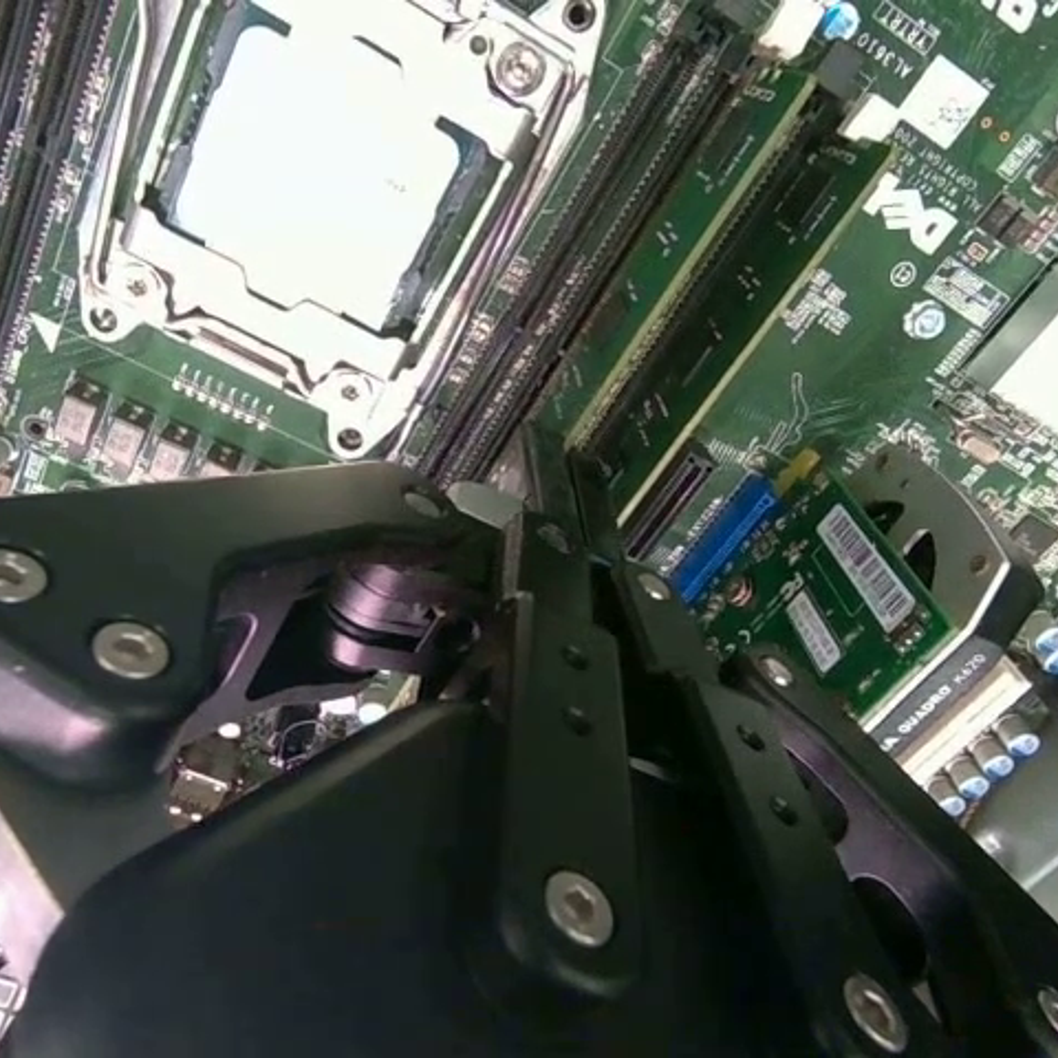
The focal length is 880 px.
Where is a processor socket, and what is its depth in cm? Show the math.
Location: (347, 159)
Opposite edges: (168, 79), (510, 248)
Size in the image = sqrt((510 - 168)^2 + (248 - 79)^2) = 381 px
Physical size: about 6.8 cm
Distance = focal length * physical size / size in the image = 880 * 6.8 / 381 = 15.7 cm
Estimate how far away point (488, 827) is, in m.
0.072
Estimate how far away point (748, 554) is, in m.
0.192
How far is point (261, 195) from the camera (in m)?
0.161
